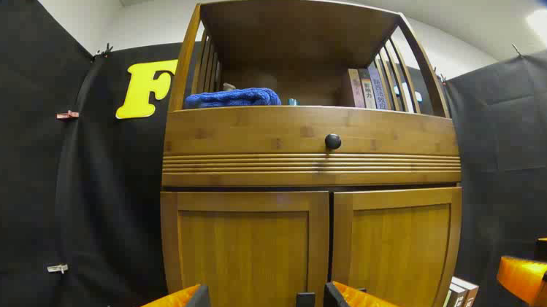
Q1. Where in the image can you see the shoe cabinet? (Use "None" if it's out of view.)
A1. (310,205)

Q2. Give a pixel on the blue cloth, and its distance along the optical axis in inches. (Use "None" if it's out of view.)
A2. (232,97), 17.6in

